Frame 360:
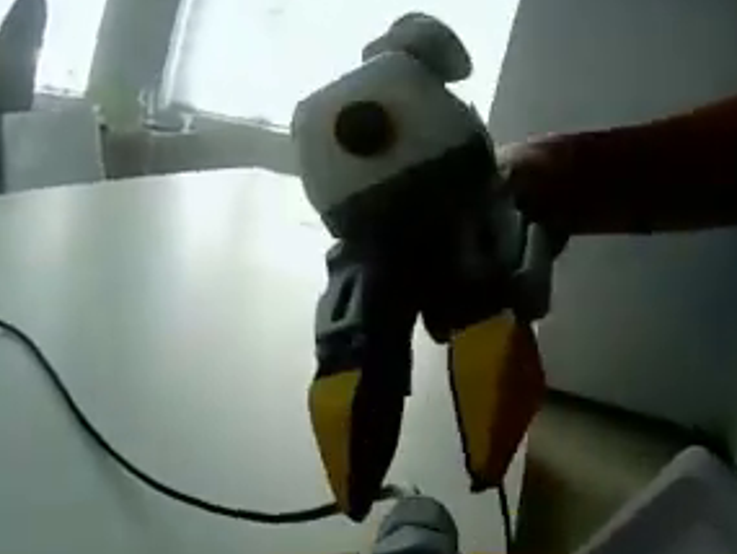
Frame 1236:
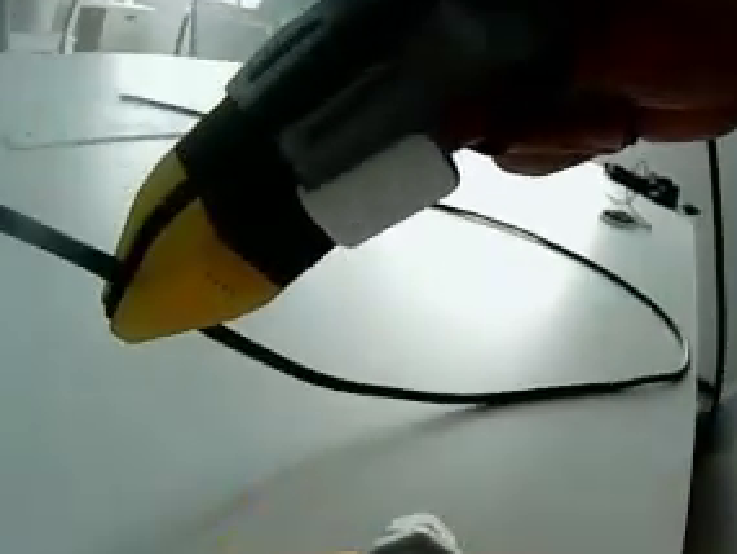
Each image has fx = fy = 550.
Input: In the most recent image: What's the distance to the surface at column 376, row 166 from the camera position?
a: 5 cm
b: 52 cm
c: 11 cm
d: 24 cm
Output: c
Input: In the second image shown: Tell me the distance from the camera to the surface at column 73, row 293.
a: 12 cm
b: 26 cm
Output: b
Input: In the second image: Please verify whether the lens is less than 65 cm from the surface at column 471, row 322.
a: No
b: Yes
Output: b
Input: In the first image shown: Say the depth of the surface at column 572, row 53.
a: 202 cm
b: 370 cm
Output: a
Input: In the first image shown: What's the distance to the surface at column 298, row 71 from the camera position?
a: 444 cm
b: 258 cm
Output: b
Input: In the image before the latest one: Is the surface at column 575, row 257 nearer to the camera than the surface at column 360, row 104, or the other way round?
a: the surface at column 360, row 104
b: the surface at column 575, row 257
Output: a
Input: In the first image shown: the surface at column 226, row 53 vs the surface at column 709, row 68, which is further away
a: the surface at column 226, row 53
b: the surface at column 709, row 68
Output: a
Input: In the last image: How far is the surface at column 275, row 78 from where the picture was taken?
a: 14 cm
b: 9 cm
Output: a
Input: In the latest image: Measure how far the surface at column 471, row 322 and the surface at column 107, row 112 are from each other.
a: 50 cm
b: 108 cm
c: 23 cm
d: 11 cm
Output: a
